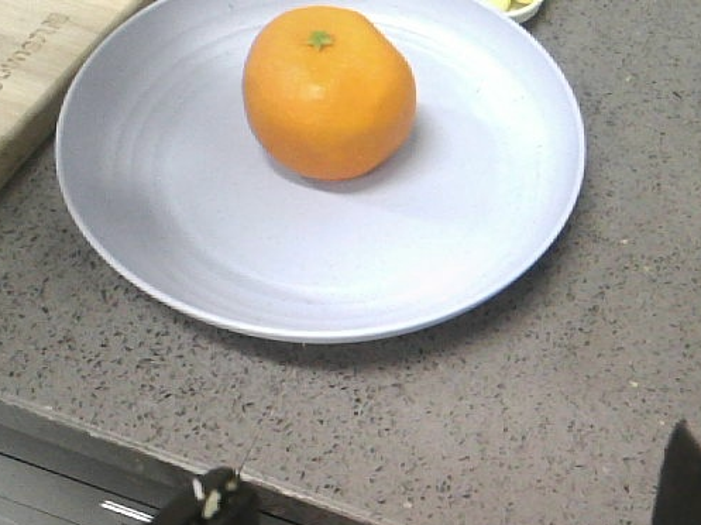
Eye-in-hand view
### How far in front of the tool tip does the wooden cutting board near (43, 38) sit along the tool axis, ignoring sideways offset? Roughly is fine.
11 inches

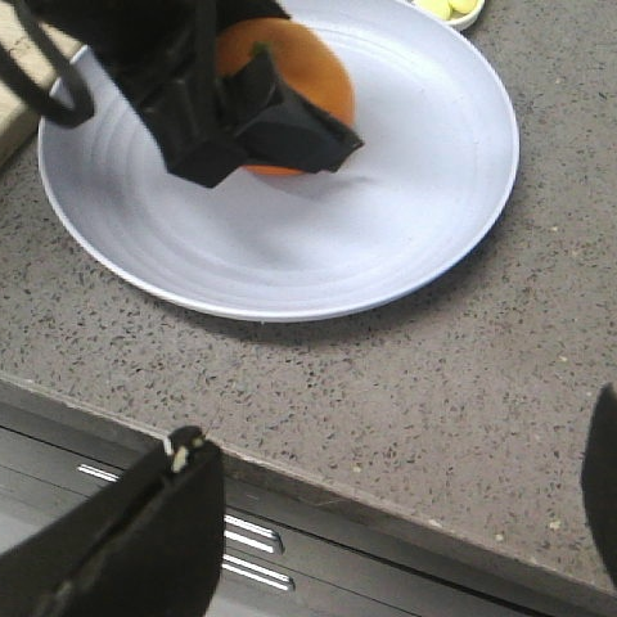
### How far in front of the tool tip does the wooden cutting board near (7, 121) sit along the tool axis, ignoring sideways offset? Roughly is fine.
9 inches

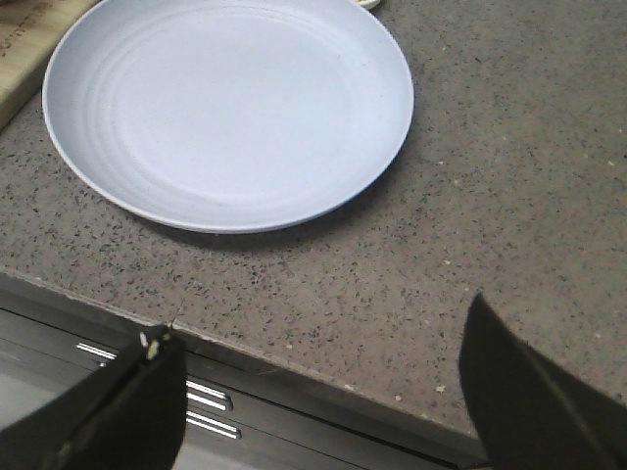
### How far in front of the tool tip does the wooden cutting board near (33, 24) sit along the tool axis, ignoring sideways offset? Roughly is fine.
10 inches

